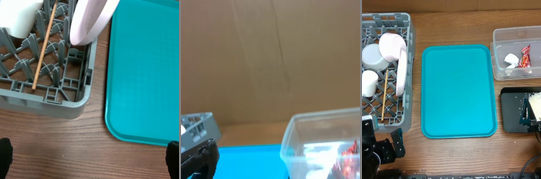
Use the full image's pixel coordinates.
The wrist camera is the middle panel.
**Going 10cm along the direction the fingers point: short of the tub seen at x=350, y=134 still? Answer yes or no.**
Yes

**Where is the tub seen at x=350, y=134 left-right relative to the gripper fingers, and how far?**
Right 16.1cm

